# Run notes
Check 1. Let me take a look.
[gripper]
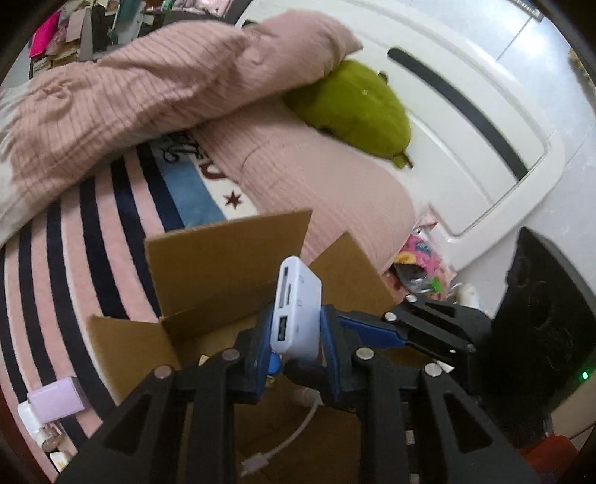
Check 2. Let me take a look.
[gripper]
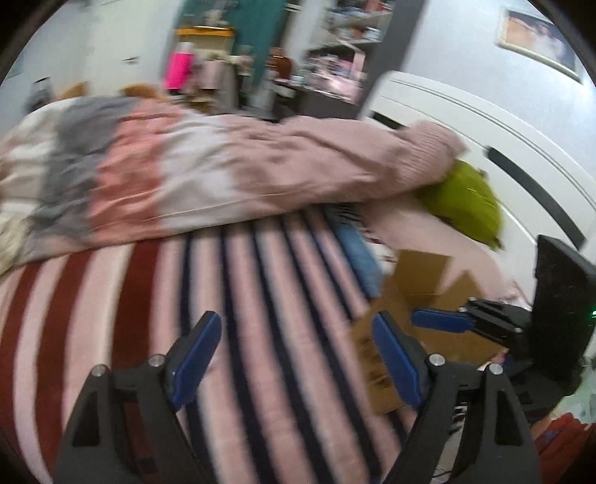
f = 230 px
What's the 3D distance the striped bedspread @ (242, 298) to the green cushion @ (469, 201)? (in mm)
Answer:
688 millimeters
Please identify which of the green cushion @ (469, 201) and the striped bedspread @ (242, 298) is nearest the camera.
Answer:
The striped bedspread
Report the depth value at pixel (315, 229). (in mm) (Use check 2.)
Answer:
562 millimeters
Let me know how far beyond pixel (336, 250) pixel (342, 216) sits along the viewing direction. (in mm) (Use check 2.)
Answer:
117 millimeters
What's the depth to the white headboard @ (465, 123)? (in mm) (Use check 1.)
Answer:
418 millimeters
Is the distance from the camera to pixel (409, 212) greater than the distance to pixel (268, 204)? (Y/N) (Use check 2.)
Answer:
Y
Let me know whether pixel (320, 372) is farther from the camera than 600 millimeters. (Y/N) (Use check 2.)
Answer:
N
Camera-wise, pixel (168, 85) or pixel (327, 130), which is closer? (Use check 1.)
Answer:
Pixel (168, 85)
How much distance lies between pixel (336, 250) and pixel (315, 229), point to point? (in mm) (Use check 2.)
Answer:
80 millimeters
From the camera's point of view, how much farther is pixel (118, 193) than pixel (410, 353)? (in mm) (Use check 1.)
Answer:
133 millimeters
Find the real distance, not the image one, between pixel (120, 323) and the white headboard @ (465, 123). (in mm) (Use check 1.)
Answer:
756 millimeters
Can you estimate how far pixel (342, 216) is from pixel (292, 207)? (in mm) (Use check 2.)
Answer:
199 millimeters
